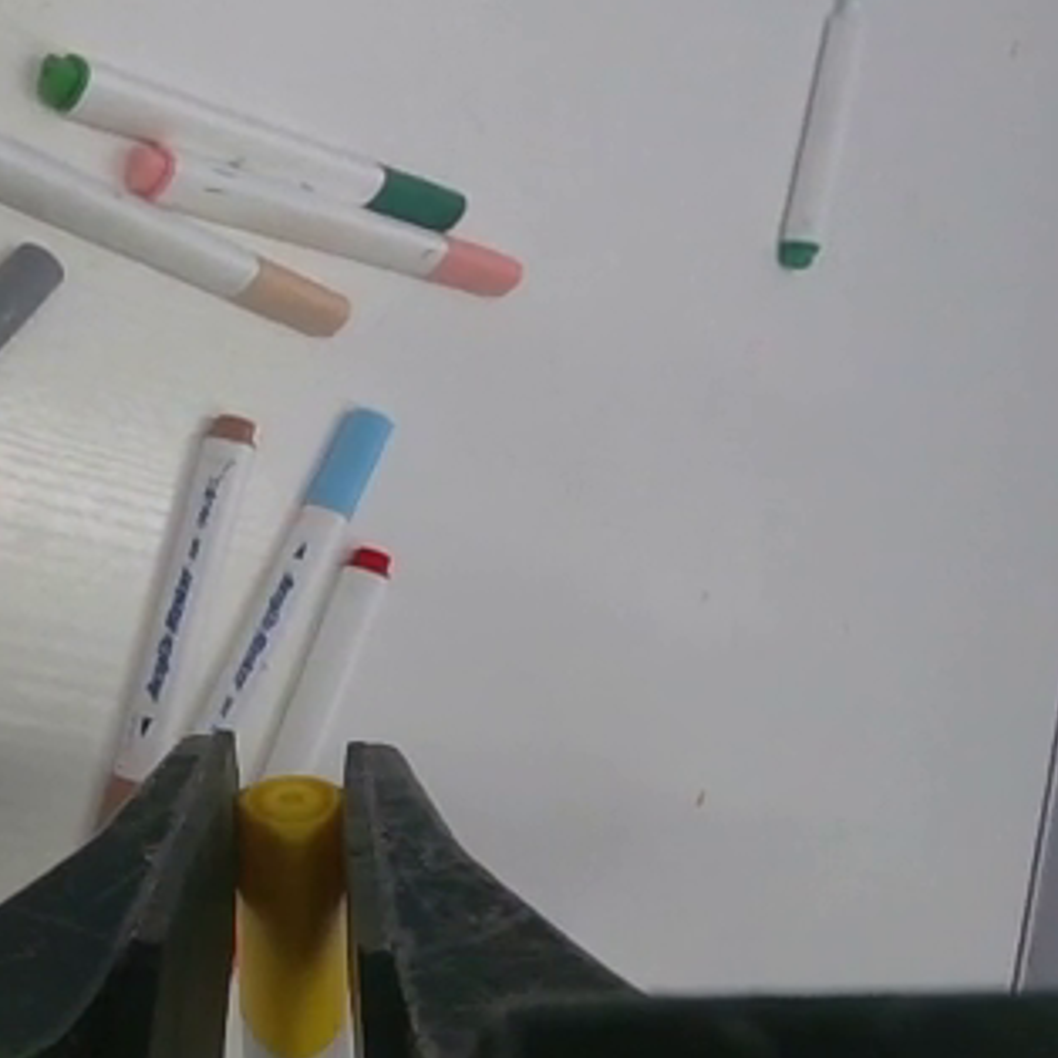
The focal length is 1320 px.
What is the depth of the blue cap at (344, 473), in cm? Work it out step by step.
Physical size ≈ 2.9 cm
Edge pixels: (327, 507), (374, 414)
Size in pixels = √((374 − 327)² + (507 − 414)²) = 104 px
Distance from the camera = focal length × physical size / size in pixels = 1320 × 2.9 / 104 = 36.8 cm
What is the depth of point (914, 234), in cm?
51.7
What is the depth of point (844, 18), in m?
0.473
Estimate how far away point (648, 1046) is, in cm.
3.3
